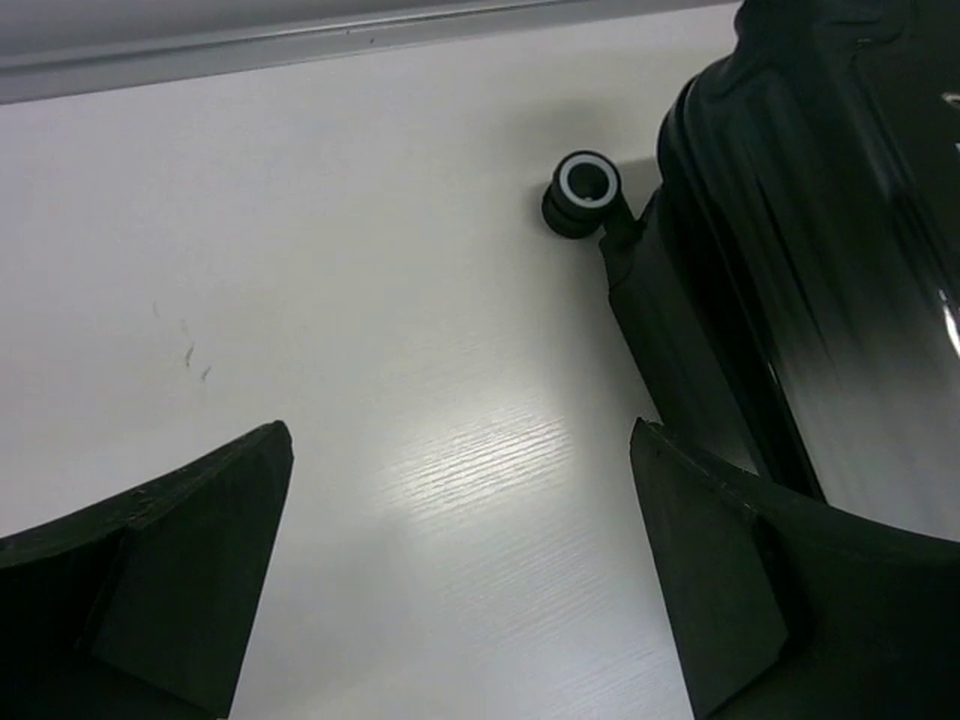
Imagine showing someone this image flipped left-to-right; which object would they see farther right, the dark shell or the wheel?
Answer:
the wheel
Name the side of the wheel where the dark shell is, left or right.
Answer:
right
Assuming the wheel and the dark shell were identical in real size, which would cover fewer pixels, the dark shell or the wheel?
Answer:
the wheel
